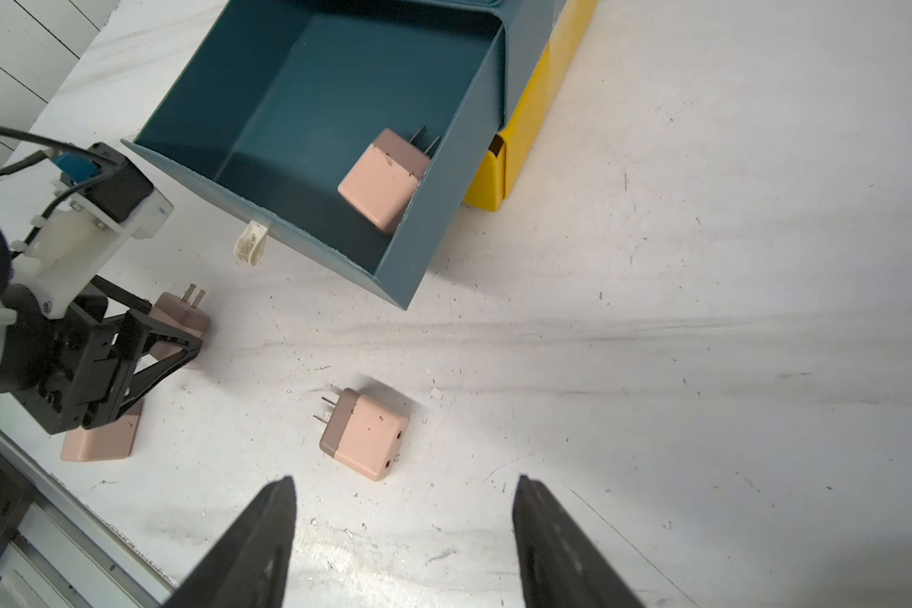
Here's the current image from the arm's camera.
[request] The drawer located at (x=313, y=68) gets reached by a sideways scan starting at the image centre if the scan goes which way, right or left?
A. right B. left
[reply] B
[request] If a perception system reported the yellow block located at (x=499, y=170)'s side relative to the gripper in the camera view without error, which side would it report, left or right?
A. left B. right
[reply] B
